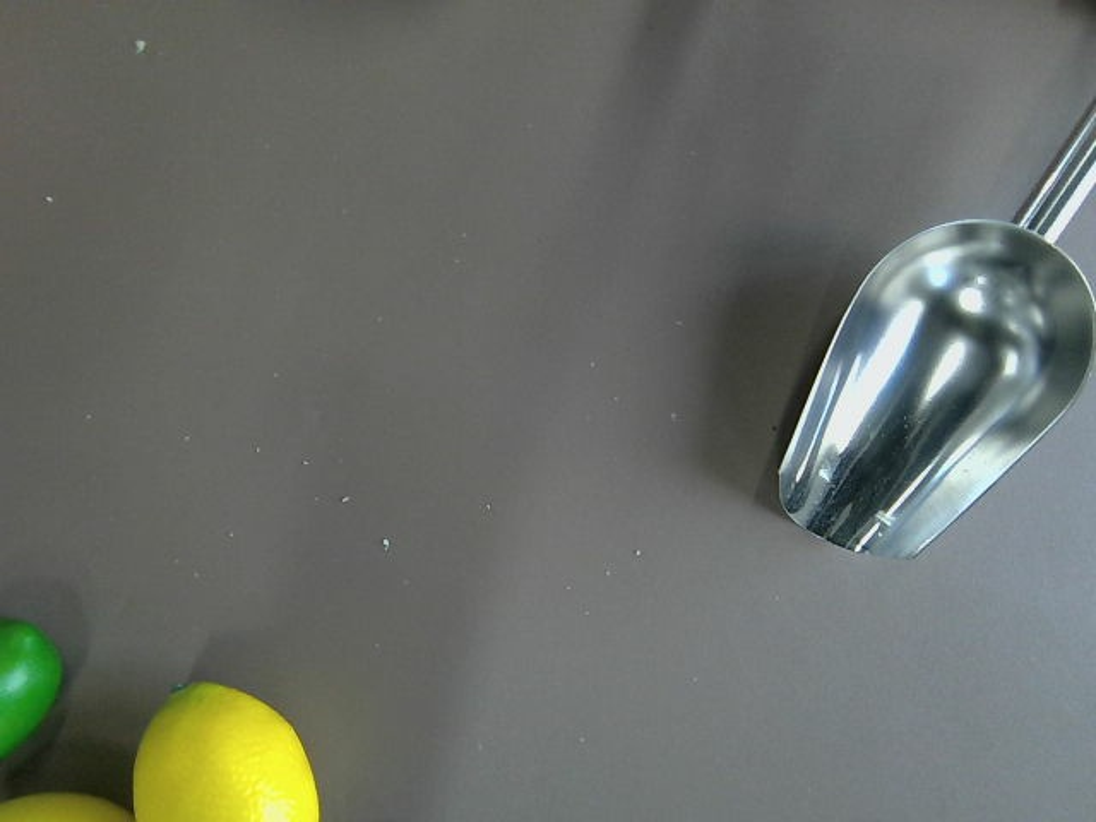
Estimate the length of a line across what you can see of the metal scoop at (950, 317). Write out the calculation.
Physical size: about 9.8 cm
Edge pixels: (887, 254), (1054, 421)
Size in the image = sqrt((1054 - 887)^2 + (421 - 254)^2) = 236 px
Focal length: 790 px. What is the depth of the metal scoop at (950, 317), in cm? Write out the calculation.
Depth = focal length * physical size / size in the image = 790 * 9.8 / 236 = 32.8 cm
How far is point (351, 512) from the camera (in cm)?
36.1
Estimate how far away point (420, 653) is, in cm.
35.9
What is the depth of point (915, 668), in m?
0.36
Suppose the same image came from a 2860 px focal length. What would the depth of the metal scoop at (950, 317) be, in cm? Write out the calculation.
Depth = focal length * physical size / size in the image = 2860 * 9.8 / 236 = 118.8 cm
